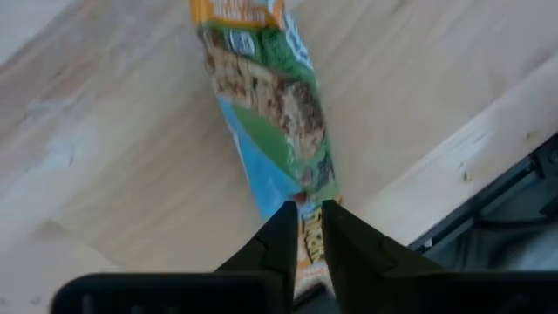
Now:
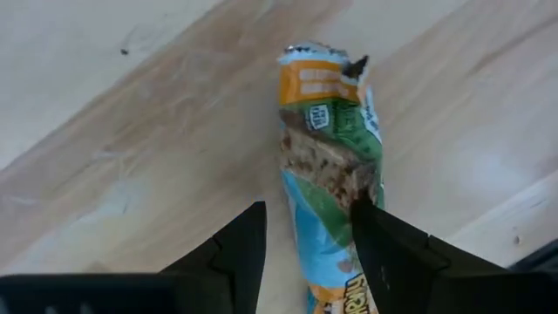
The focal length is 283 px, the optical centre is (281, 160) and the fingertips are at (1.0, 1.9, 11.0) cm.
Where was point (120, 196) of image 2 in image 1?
[65, 147]
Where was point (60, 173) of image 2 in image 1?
out of view
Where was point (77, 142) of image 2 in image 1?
[10, 92]
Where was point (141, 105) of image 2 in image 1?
[73, 48]
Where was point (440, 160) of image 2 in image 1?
[379, 97]
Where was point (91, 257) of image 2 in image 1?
[42, 215]
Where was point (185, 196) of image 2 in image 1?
[131, 143]
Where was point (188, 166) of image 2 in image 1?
[130, 113]
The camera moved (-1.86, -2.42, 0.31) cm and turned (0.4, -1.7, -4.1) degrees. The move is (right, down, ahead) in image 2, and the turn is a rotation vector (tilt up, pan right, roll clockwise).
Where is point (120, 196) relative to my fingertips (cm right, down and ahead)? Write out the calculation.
Match in image 1: (65, 147)
Lens distortion: small
Corrected for the turn = (65, 147) rotated by (-0.4, 1.7, 4.1) degrees = (79, 134)
Shift in y = 134 − 196 = -62 px
Pixels from centre = 134 − 160 = -26 px
Depth = (focal length × move down − pixels from centre × move ahead) / shift = (283 × (-2.42) − (-26) × 0.31) / (-62) = (-684.86 − (-8.06)) / (-62) = -676.8 / (-62) = 10.9 cm
Right of the camera = (x − centre x) × depth / focal length = (120 − 281) × 10.9 / 283 = -6.2 cm
Down from the camera = (y − centre y) × depth / focal length = (196 − 160) × 10.9 / 283 = 1.4 cm
Offset = (right, down, depth) − fingertips = (-6.2, 1.4, 10.9) − (1.0, 1.9, 11.0) = (-7.2, -0.5, -0.1) cm
Would closing now pinch that exact spot? no
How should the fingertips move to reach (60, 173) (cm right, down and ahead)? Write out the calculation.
Match in image 1: out of view, so can't triangulate
Depth by eye ≈ 10.3 cm
Right of the camera = (x − centre x) × depth / focal length = (60 − 281) × 10.3 / 283 = -8.0 cm
Down from the camera = (y − centre y) × depth / focal length = (173 − 160) × 10.3 / 283 = 0.5 cm
Offset = (right, down, depth) − fingertips = (-8.0, 0.5, 10.3) − (1.0, 1.9, 11.0) = (-9.0, -1.4, -0.7) cm
Would closing now pinch that exact spot? no
